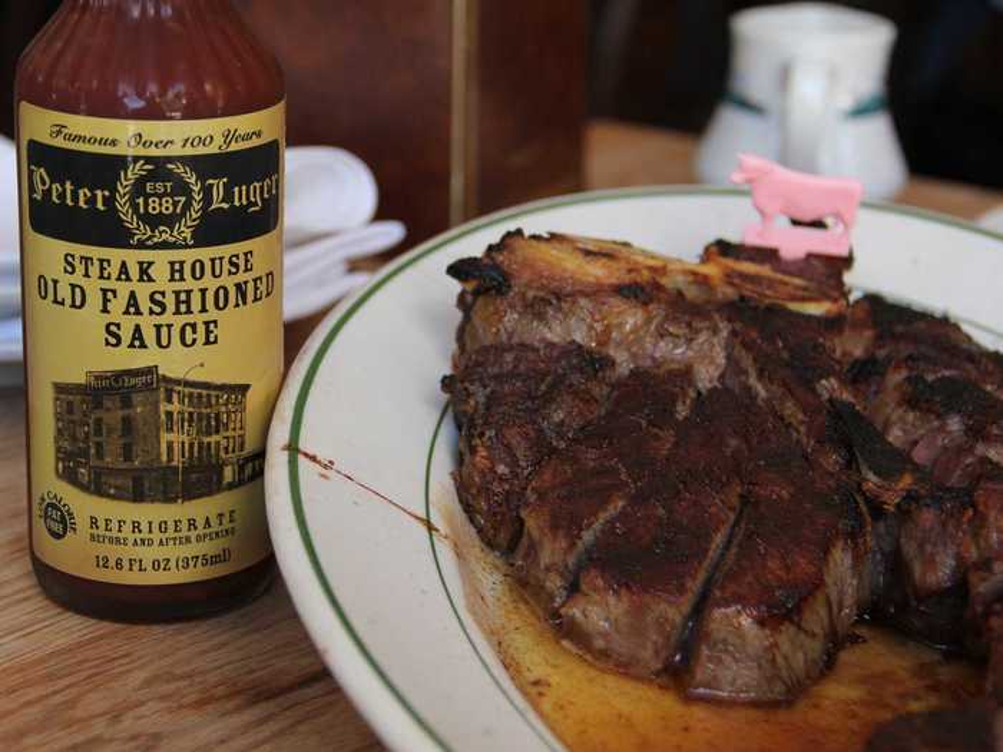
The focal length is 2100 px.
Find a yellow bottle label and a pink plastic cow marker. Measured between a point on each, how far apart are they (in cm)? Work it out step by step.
Yellow bottle label: at (152, 340), depth ≈ 51.9 cm
Pink plastic cow marker: at (798, 208), depth ≈ 66.6 cm
Difference across the image ≈ 18.5 cm
Depth difference = 66.6 − 51.9 = 14.7 cm
Straight-line distance = √(difference across the image² + depth difference²) = √(18.5² + 14.7²) = 23.6 cm
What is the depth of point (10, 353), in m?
0.628
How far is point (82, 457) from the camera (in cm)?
53.1
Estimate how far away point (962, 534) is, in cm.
55.0
